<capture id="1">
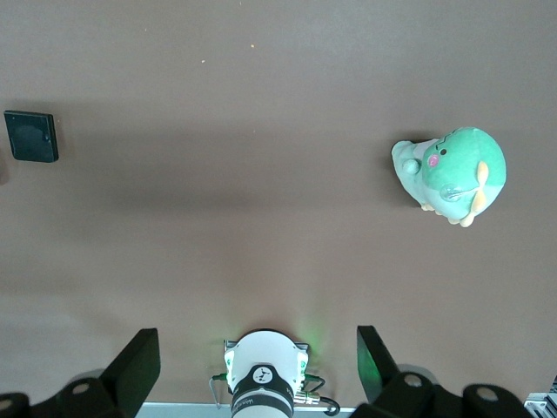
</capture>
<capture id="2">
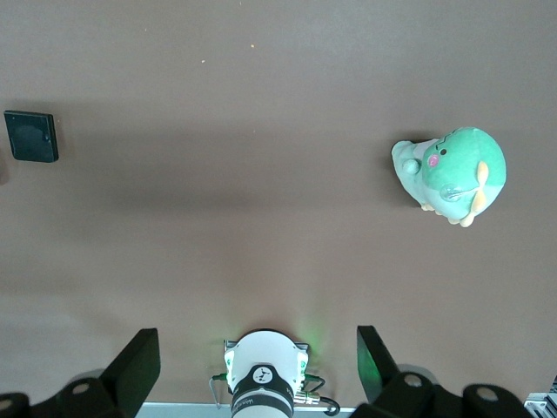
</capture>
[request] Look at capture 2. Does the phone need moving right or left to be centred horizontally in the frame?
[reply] right
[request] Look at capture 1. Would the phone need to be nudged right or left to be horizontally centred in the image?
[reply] right
